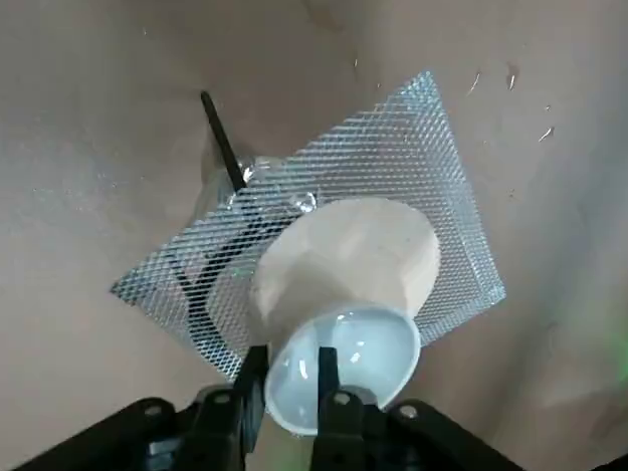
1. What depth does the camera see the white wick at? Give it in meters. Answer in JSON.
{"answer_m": null}
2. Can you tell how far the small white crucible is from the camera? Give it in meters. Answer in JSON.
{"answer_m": 0.142}
